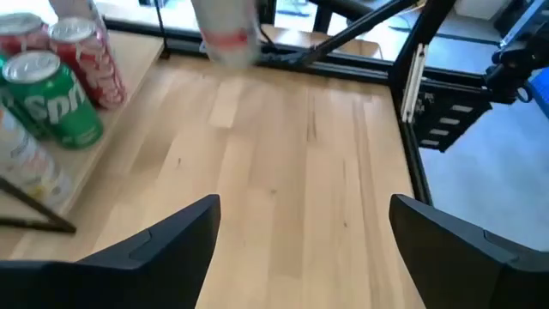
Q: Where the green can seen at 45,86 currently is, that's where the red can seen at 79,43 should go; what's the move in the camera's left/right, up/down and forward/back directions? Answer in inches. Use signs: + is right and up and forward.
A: -0.2, -2.7, -1.8
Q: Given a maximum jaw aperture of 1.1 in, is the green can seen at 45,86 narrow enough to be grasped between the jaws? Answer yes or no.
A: no
